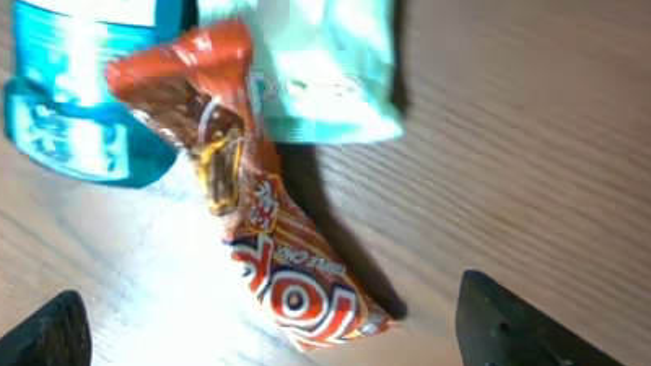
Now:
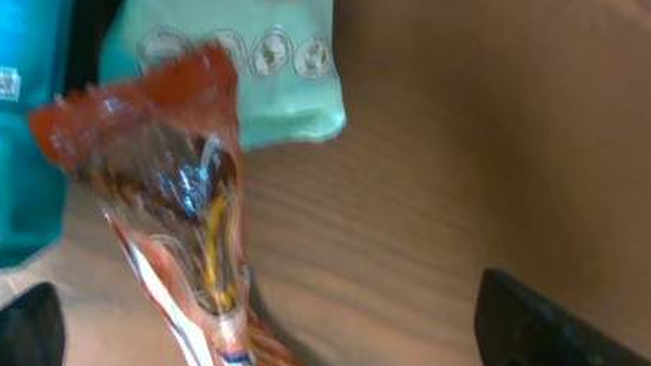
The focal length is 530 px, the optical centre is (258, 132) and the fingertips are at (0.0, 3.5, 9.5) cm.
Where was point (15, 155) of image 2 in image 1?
[127, 133]
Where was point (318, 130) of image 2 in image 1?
[367, 139]
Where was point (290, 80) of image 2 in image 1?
[322, 103]
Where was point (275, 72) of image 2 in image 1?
[308, 95]
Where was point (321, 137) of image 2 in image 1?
[369, 141]
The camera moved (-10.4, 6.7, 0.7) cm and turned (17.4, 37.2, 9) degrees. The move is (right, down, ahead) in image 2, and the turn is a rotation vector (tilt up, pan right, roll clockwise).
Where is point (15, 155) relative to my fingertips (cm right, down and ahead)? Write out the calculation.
Match in image 1: (127, 133)
Lens distortion: small
Corrected for the turn = (127, 133) rotated by (-17.4, -37.2, -9) degrees = (-415, 431)
Parallax in x = -415 - 15 = -430 px
Pixels from centre = -415 - 258 = -673 px
Depth = (focal length × move right - pixels from centre × move ahead) / parallax = (530 × (-10.4) - (-673) × 0.7) / (-430) = (-5512 - (-471.1)) / (-430) = -5040.9 / (-430) = 11.7 cm
Right of the camera = (x - centre x) × depth / focal length = (15 - 258) × 11.7 / 530 = -5.4 cm
Down from the camera = (y - centre y) × depth / focal length = (155 - 132) × 11.7 / 530 = 0.5 cm
From the fingertips = (right, down, depth) - fingertips = (-5.4, 0.5, 11.7) - (0.0, 3.5, 9.5) = (-5.4, -3.0, 2.2) cm
Between the fingers? no
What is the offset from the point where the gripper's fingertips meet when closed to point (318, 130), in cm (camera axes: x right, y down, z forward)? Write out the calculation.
Match in image 1: (367, 139)
Lens distortion: small
Corrected for the turn = (367, 139) rotated by (-17.4, -37.2, -9) degrees = (14, 330)
Parallax in x = 14 - 318 = -304 px
Pixels from centre = 14 - 258 = -244 px
Depth = (focal length × move right - pixels from centre × move ahead) / parallax = (530 × (-10.4) - (-244) × 0.7) / (-304) = (-5512 - (-170.8)) / (-304) = -5341.2 / (-304) = 17.6 cm
Right of the camera = (x - centre x) × depth / focal length = (318 - 258) × 17.6 / 530 = 2.0 cm
Down from the camera = (y - centre y) × depth / focal length = (130 - 132) × 17.6 / 530 = -0.1 cm
From the fingertips = (right, down, depth) - fingertips = (2.0, -0.1, 17.6) - (0.0, 3.5, 9.5) = (2.0, -3.6, 8.1) cm
Between the fingers? no
